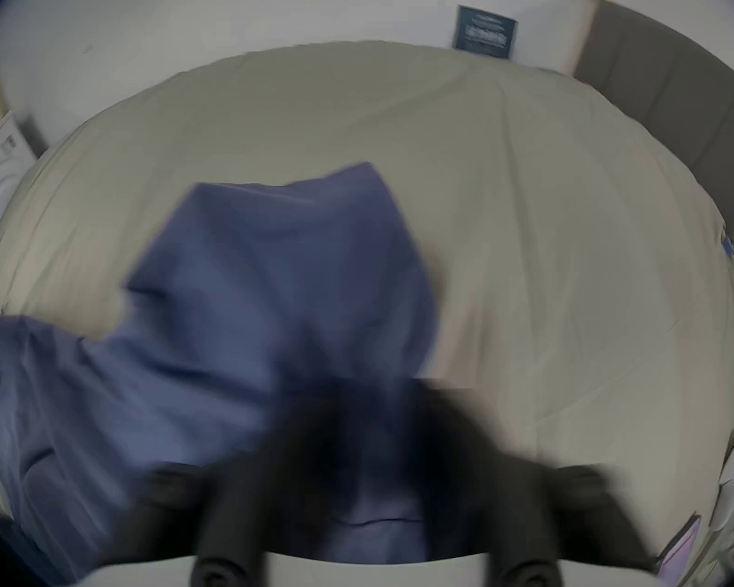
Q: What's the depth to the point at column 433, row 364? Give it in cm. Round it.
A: 12 cm, roughly.
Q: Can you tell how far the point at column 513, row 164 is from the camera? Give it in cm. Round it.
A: Around 18 cm.
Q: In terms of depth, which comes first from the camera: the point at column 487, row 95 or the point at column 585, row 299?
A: That's the point at column 585, row 299.
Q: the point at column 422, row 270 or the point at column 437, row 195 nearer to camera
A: The point at column 422, row 270 is closer to the camera.
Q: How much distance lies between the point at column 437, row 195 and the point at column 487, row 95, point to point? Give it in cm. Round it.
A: Best guess: 23 cm.
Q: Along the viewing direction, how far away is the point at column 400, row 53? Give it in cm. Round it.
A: Estimated at 35 cm.
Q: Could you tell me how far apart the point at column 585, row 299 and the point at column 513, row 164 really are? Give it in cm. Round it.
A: roughly 12 cm
